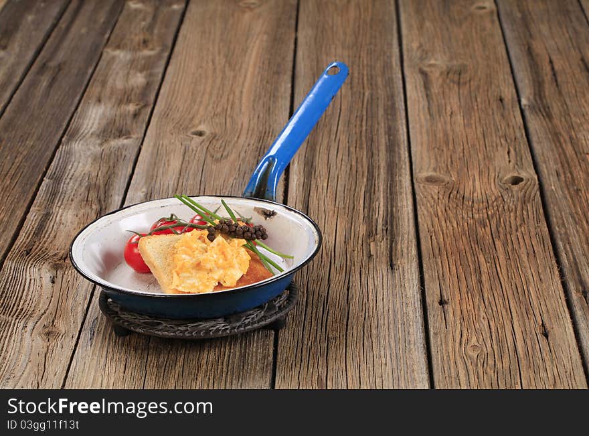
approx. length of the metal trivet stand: 130 millimeters
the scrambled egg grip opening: 53 millimeters
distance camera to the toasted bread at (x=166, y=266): 885 millimeters
